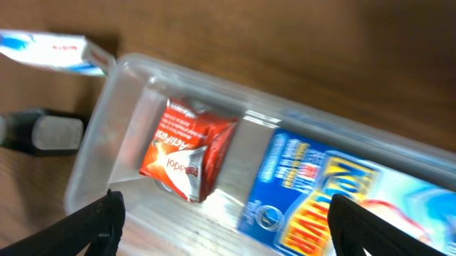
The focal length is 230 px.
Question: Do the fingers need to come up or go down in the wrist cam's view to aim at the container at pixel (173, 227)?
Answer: down

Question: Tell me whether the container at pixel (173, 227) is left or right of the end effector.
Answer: left

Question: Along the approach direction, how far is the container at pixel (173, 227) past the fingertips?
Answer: 0.115 m

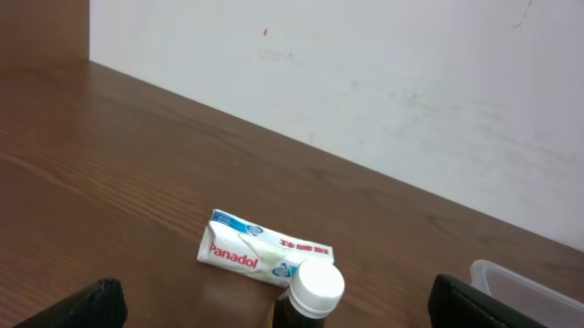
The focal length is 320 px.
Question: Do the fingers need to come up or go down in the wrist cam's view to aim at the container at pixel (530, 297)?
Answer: down

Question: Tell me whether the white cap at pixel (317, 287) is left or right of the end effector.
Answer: right

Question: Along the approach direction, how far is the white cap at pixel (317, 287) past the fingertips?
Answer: 0.066 m

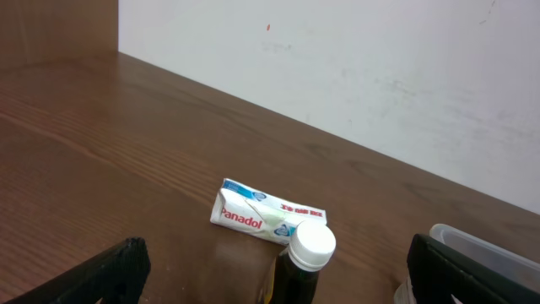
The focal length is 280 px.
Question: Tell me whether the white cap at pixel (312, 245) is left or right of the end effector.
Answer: right

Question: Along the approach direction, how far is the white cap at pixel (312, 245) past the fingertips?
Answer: 0.066 m

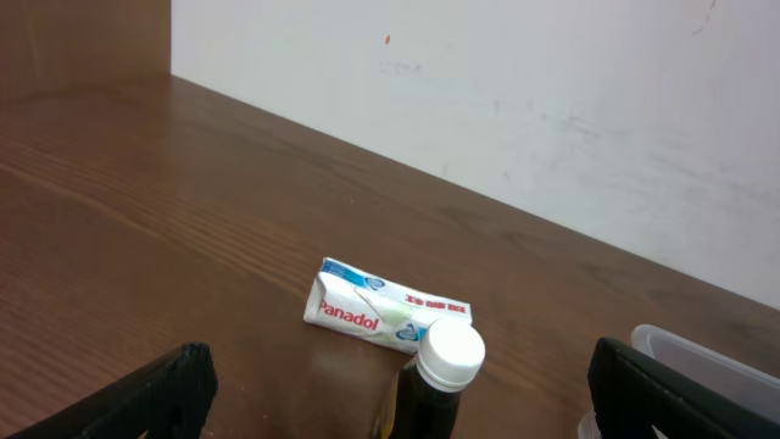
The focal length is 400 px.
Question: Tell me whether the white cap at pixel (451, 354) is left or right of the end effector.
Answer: right

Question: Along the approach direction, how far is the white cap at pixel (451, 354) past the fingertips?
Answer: 0.066 m

